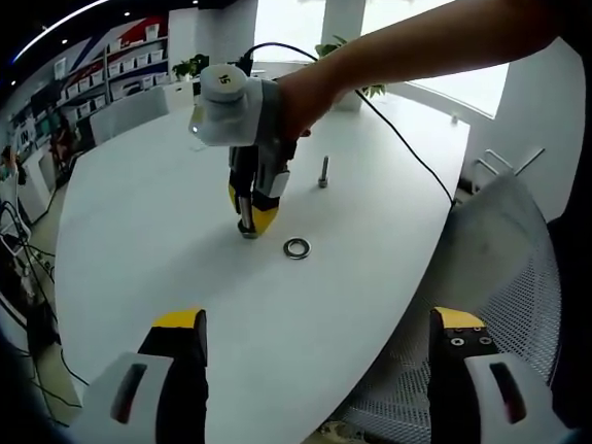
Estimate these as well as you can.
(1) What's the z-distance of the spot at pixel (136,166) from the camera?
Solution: It's about 18.1 in away.
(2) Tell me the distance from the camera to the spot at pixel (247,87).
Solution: Somewhere near 5.8 in.
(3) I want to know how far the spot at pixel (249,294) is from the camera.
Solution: Around 9.2 in.
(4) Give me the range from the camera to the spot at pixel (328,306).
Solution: I'd say 8.9 in.
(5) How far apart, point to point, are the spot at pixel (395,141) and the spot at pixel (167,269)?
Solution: I get 28.2 in.
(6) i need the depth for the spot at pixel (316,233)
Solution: Roughly 12.2 in from the viewpoint.
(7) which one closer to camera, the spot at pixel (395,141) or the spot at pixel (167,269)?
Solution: The spot at pixel (167,269) is closest.
